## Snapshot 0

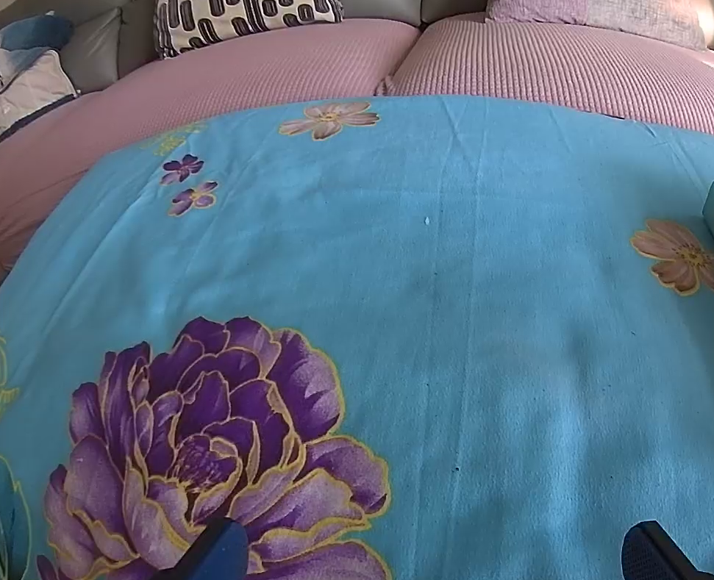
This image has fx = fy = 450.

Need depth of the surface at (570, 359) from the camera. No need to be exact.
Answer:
18 cm
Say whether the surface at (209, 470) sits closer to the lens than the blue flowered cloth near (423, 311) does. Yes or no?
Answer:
yes
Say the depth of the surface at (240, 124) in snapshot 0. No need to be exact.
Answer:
41 cm
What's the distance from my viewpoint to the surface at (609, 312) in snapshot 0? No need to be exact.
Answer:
20 cm
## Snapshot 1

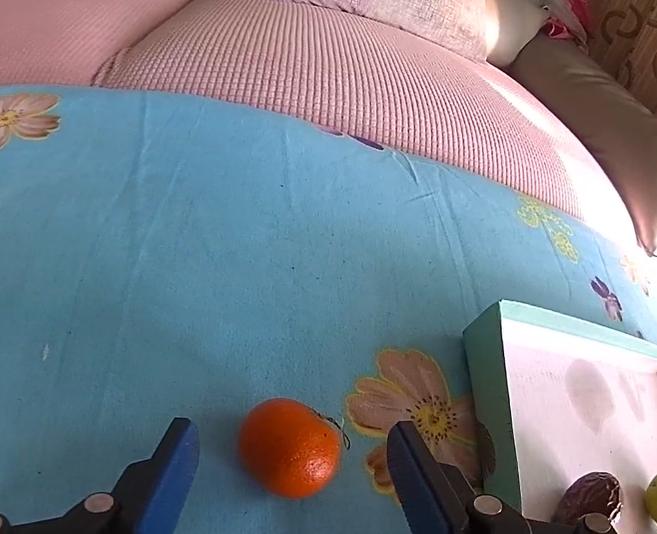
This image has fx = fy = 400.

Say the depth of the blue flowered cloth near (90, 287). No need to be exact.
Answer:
15 cm
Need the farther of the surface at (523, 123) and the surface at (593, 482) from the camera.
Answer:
the surface at (523, 123)
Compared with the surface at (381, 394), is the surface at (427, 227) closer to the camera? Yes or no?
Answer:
no
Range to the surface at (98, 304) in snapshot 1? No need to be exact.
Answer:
14 cm
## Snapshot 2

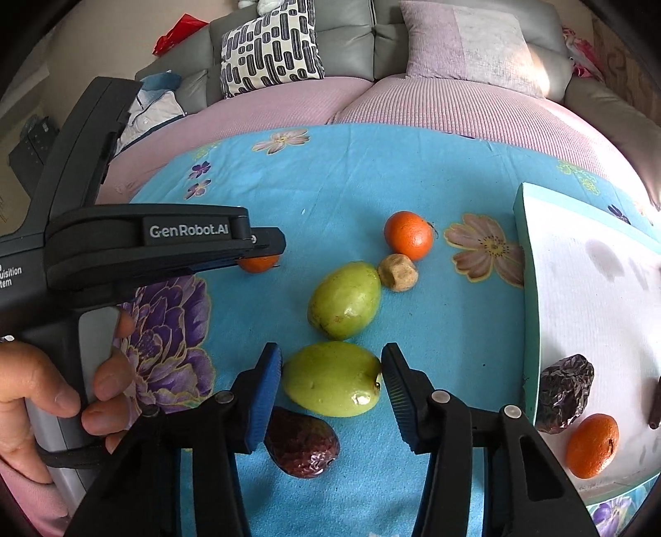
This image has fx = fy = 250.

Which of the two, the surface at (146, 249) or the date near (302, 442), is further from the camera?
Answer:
the date near (302, 442)
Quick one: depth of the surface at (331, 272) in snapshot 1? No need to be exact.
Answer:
20 cm
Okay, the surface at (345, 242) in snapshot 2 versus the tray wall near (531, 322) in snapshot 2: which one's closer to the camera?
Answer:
the tray wall near (531, 322) in snapshot 2
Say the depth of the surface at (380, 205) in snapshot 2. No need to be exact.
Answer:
21 cm
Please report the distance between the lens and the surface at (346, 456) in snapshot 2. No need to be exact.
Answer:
11 cm
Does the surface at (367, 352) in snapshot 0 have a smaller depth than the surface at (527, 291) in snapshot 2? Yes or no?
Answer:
no
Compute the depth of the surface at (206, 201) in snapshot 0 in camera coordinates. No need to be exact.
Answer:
33 cm
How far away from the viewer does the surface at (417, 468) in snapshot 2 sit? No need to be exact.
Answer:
10 cm
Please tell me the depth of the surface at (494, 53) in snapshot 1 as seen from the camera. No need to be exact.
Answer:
75 cm
